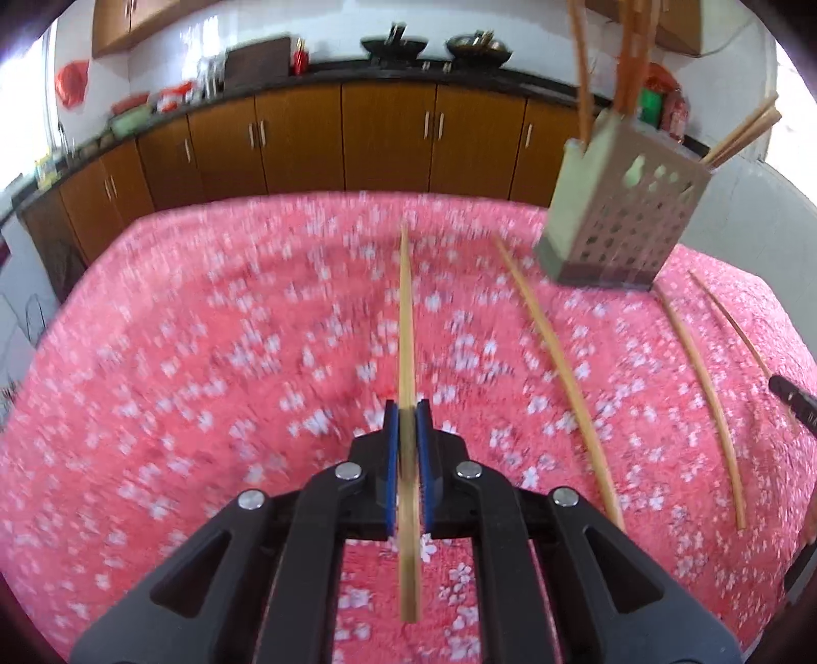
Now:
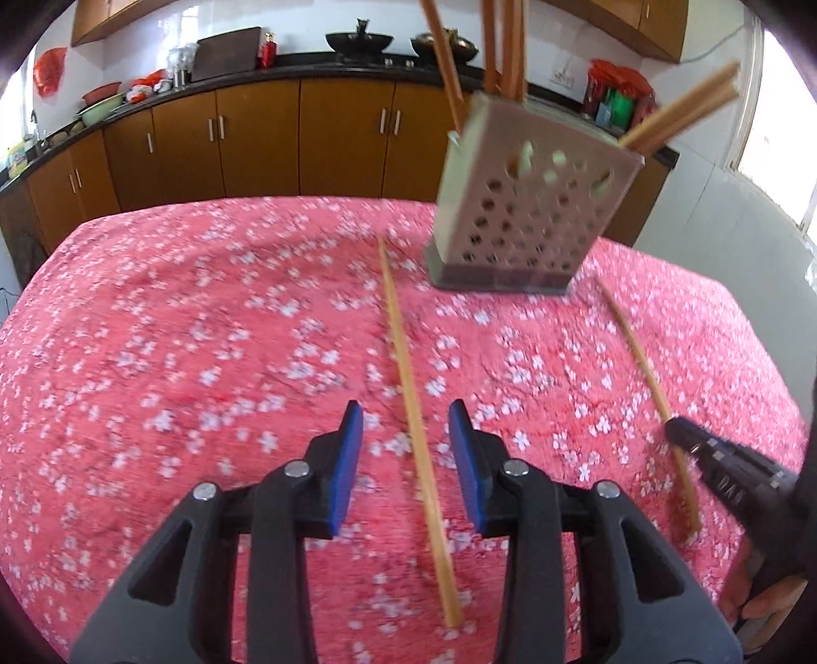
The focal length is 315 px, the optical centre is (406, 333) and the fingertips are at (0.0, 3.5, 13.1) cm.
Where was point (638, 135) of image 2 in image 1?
[714, 154]
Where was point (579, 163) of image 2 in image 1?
[673, 175]
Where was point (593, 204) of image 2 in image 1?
[679, 210]
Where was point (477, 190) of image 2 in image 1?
[599, 198]
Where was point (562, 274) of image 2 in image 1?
[651, 271]
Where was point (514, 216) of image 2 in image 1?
[624, 221]
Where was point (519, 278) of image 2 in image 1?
[619, 274]
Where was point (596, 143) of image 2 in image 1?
[685, 159]
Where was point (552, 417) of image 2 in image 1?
[666, 393]
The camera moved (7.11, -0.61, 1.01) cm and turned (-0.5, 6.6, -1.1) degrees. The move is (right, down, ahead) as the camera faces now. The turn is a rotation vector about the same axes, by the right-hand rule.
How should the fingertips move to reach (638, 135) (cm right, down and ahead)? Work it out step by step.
In image 1: (714, 154)
Lens distortion: too large to triangulate
Depth by eye ≈ 13.1 cm
Right of the camera ≈ 15.0 cm
Down from the camera ≈ -12.9 cm
Offset = (right, down, depth) - fingertips = (15.0, -12.9, 13.1) - (0.0, 3.5, 13.1) = (15.0, -16.4, 0.0) cm
Between the fingers? no
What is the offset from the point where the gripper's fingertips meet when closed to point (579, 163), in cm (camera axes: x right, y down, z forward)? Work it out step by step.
In image 1: (673, 175)
Lens distortion: too large to triangulate
Depth by eye ≈ 15.4 cm
Right of the camera ≈ 10.8 cm
Down from the camera ≈ -10.6 cm
Offset = (right, down, depth) - fingertips = (10.8, -10.6, 15.4) - (0.0, 3.5, 13.1) = (10.8, -14.1, 2.3) cm
Between the fingers? no
